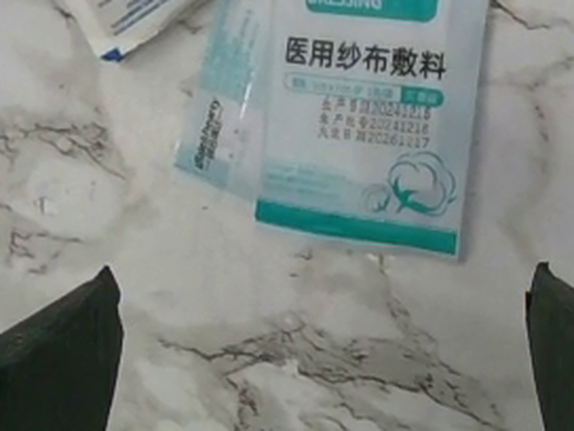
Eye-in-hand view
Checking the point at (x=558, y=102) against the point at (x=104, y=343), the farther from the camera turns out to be the point at (x=558, y=102).
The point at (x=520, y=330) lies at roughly 222 mm from the camera.
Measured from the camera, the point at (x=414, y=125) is 215 mm away.
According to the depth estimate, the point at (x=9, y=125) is 274 mm from the camera.
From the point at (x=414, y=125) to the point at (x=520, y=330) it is 63 mm.
